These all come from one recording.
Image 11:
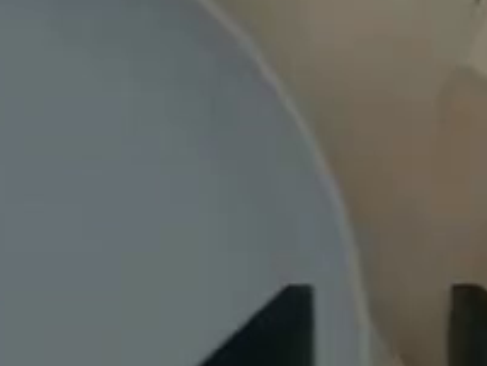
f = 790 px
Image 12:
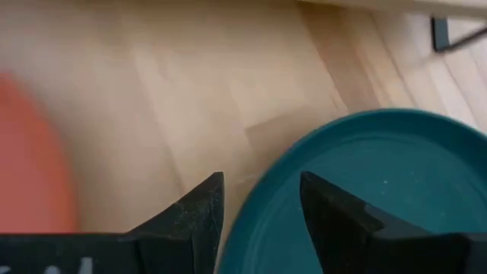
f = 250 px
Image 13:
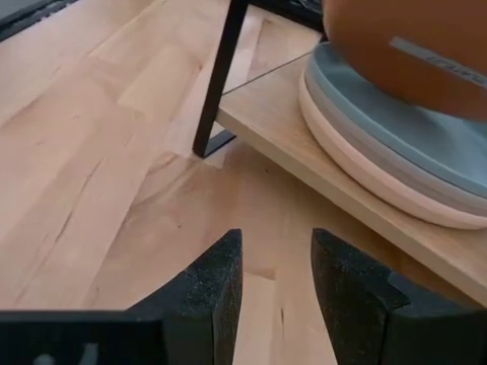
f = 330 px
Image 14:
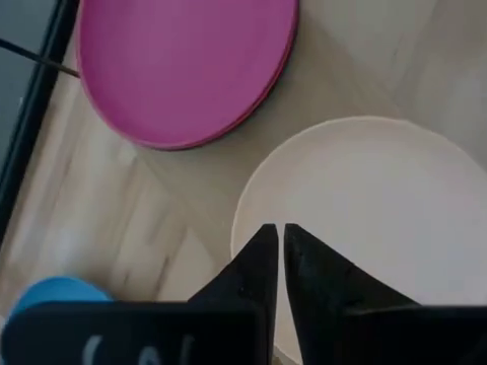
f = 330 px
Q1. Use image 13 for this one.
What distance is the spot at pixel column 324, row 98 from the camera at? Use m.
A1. around 0.196 m

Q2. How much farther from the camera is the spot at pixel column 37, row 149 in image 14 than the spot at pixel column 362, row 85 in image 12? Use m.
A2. 0.253 m

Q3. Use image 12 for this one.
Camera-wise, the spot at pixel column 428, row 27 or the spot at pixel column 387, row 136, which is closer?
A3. the spot at pixel column 387, row 136

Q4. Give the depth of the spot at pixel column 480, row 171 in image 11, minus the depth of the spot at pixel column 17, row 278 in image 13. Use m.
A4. 0.077 m

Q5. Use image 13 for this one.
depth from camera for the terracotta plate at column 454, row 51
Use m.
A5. around 0.159 m

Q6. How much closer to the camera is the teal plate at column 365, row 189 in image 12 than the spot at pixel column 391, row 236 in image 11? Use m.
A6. 0.079 m

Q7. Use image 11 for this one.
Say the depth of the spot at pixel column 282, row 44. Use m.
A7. around 0.219 m

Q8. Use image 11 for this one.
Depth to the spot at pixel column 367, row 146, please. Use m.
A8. around 0.221 m

